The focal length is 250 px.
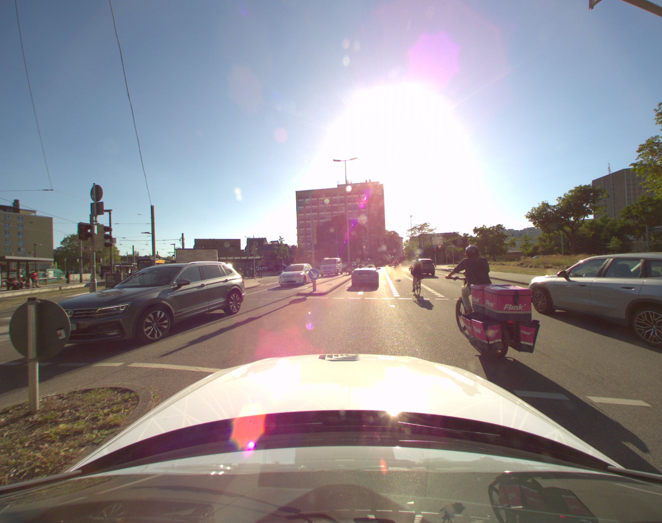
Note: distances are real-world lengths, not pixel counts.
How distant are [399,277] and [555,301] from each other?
1558 cm

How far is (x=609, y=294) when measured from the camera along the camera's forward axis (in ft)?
16.3

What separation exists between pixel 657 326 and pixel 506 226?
84.7m

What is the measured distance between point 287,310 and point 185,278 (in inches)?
122

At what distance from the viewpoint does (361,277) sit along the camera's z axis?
564 inches

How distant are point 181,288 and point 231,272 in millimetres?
2228

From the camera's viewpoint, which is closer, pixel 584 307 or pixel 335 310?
pixel 584 307

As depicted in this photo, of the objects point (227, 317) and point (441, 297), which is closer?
point (227, 317)

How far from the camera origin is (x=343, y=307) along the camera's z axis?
8.39m

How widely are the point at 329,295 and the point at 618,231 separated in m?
108

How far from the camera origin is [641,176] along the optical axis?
2517cm

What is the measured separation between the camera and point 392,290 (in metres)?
12.6

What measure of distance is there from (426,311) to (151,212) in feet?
80.5

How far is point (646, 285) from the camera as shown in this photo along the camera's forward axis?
14.1 feet

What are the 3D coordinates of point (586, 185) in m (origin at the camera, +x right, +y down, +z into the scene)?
(35.53, -10.42, 35.04)

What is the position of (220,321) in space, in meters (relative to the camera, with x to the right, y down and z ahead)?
(-3.13, 1.66, 6.75)

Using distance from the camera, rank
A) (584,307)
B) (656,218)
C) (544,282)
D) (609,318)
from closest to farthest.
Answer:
(609,318), (584,307), (544,282), (656,218)

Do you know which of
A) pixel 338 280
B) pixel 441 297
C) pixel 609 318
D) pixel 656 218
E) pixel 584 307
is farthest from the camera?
pixel 656 218

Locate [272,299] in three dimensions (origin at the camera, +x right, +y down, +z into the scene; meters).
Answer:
(-2.70, 1.68, 10.63)

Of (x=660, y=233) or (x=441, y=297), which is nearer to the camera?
(x=441, y=297)

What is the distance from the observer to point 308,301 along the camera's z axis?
9818 mm

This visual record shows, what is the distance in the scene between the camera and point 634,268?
190 inches

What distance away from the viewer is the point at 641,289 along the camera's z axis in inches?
174
